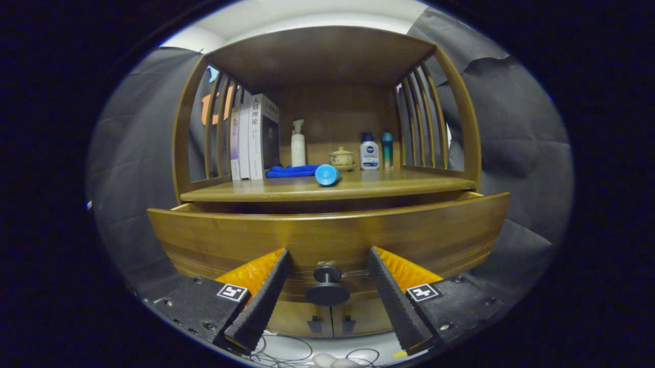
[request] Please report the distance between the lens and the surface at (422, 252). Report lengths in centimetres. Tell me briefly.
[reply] Estimated at 15.0 cm.
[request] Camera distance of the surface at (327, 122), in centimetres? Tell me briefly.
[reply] It's roughly 50.3 cm from the lens.
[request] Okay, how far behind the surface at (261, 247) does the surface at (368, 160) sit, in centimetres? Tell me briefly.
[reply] 35.4 cm farther.
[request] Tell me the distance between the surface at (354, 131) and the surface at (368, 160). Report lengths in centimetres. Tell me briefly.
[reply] Estimated: 12.3 cm.
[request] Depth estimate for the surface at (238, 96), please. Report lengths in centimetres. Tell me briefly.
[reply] Approximately 37.2 cm.
